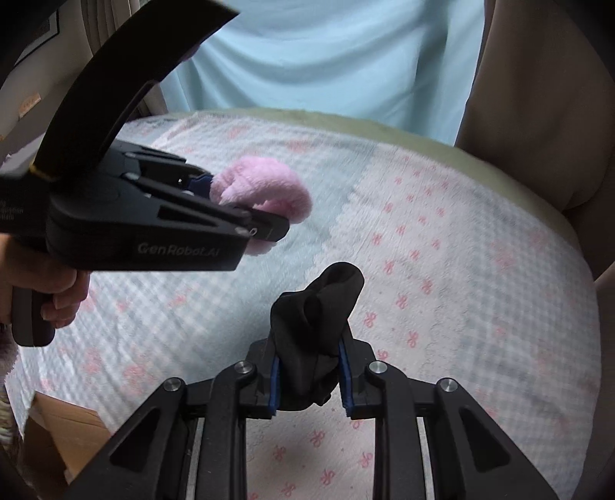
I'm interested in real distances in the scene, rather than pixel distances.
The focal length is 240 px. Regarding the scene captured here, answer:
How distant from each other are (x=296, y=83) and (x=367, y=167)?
1.776 ft

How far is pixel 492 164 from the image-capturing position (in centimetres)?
38.0

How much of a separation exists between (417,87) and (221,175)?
0.669m

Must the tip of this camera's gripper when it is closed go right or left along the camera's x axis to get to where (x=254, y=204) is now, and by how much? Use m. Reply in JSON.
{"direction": "left", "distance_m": 0.031}

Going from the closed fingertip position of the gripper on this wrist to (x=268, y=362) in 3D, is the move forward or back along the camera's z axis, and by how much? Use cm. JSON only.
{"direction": "back", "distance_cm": 4.7}

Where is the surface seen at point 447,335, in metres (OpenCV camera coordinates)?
(0.141, 0.073, 0.200)

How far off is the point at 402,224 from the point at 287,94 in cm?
68.8

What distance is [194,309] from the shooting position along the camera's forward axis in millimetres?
234

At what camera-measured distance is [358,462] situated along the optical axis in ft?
0.477

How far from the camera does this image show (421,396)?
0.207 feet

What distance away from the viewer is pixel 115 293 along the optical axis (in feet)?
0.805

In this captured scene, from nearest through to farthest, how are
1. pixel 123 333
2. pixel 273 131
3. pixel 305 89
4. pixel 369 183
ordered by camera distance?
pixel 123 333 < pixel 369 183 < pixel 273 131 < pixel 305 89

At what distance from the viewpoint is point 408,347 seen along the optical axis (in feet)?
0.654

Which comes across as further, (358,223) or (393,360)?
(358,223)

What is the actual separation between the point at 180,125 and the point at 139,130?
11.48 inches

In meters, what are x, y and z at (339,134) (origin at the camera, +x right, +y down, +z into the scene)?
(0.060, -0.238, 0.391)

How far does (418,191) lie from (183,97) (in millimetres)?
1146

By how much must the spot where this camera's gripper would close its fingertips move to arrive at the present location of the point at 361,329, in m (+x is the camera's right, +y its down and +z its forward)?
(0.050, 0.027, 0.084)

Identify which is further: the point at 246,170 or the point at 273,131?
the point at 273,131

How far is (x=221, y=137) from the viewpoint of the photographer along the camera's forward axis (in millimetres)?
428

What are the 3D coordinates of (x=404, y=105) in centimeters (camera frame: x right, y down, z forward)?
(29.0, -46.7, 54.7)

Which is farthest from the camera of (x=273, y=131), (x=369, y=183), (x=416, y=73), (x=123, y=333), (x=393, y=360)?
(x=416, y=73)

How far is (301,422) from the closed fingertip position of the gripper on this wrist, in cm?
11.0

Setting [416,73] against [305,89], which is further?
[305,89]

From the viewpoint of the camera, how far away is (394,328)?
21.0 cm

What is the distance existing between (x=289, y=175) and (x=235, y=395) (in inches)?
4.75

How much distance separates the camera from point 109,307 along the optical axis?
23.4 cm
